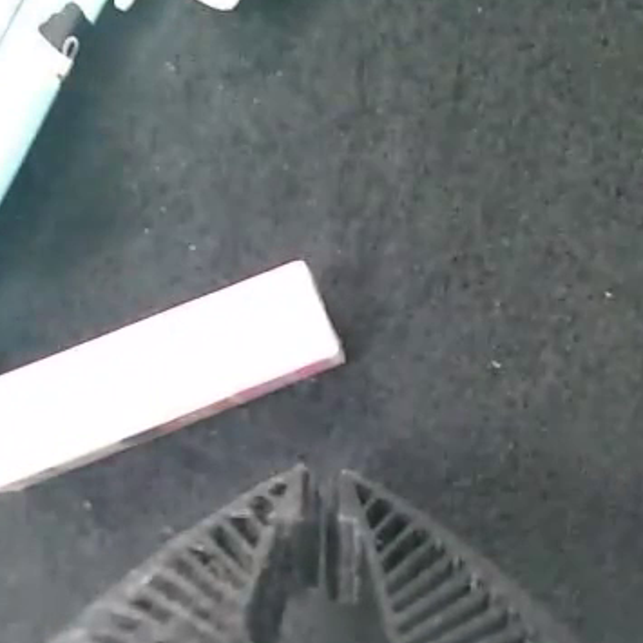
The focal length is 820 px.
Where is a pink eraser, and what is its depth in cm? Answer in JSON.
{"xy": [140, 404], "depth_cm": 15.6}
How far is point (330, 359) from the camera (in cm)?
15.9
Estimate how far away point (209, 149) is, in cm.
17.6
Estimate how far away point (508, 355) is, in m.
0.170
